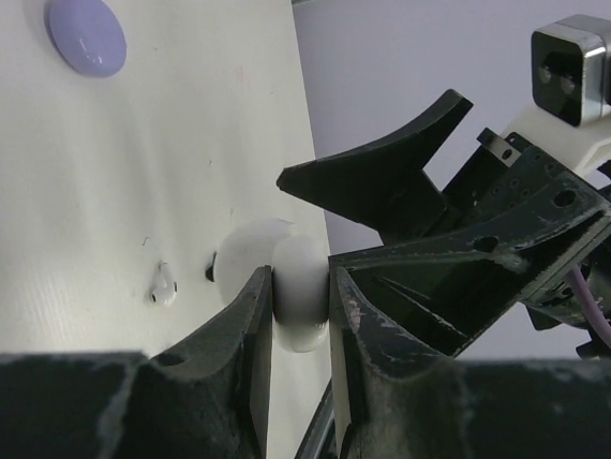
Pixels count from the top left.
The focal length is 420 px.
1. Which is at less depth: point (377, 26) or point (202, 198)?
point (202, 198)
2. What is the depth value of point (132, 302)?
10.9 inches
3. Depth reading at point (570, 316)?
9.7 inches
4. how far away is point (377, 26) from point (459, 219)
25.2 inches
